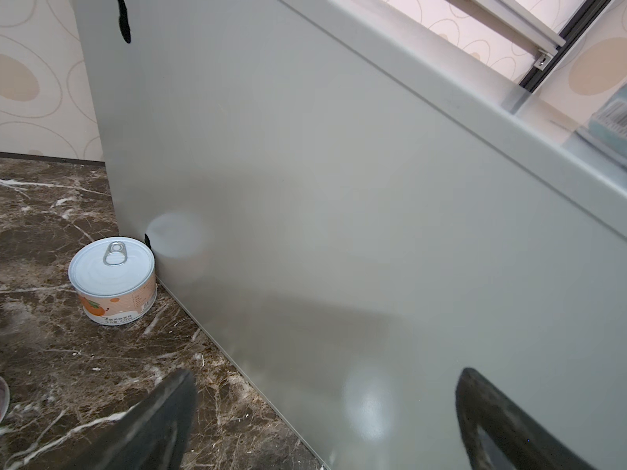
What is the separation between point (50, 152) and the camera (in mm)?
455

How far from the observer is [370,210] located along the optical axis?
0.132m

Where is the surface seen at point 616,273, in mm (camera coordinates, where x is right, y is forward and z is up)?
(100, 82, -12)

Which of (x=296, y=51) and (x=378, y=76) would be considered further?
(x=296, y=51)

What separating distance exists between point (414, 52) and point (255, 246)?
0.153 m

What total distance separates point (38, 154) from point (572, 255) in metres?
0.665

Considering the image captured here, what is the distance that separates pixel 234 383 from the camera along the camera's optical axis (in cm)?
32.2

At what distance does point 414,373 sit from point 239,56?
0.660ft

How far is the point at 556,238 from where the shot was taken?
0.088m

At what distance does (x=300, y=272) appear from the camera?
187 mm

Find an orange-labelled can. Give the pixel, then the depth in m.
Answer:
(112,276), 0.294 m

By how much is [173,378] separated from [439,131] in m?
0.123

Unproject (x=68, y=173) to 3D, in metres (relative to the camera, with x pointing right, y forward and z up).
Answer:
(-0.383, 0.428, 0.091)

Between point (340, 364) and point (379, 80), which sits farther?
point (340, 364)

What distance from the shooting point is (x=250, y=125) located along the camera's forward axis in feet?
0.515

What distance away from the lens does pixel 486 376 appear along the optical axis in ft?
0.424

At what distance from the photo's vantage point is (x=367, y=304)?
163 millimetres

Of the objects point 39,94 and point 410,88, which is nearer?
point 410,88
